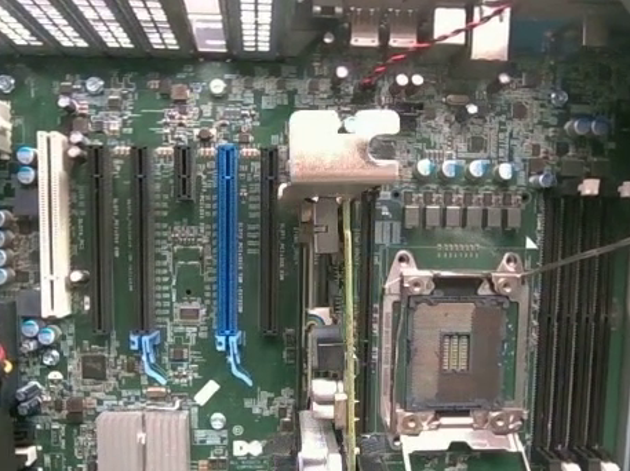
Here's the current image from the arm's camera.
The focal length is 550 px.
To grasp the processor socket near [455, 350], the gripper must open about 7.8 centimeters.
From the processor socket near [455, 350] to the green motherboard near [184, 295] it is 14.0 centimeters.
